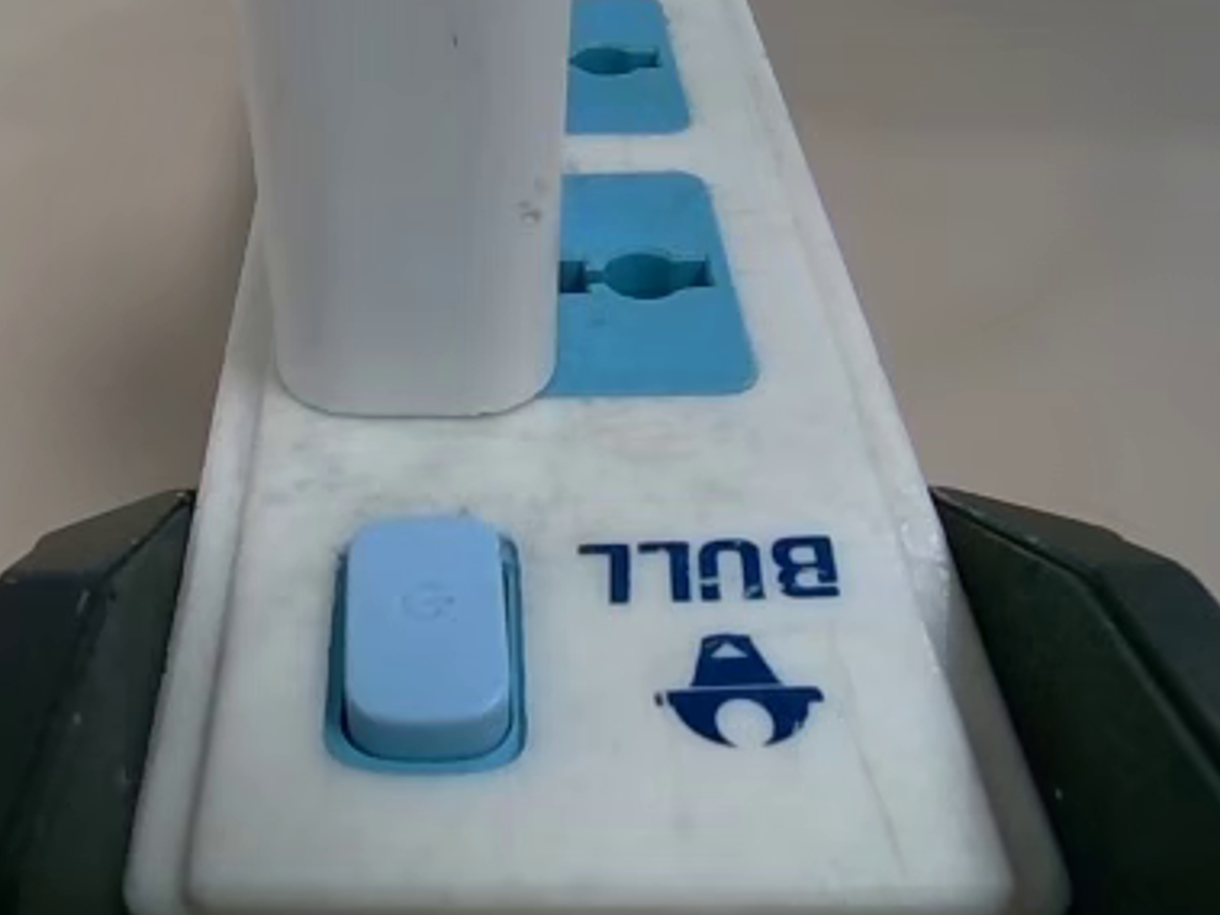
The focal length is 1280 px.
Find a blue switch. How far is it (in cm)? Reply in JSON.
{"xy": [423, 636], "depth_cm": 8.2}
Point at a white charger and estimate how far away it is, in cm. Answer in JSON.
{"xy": [397, 40], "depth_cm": 8.3}
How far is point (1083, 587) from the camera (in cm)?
7.6
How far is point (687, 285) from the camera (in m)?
0.12
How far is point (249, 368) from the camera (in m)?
0.11
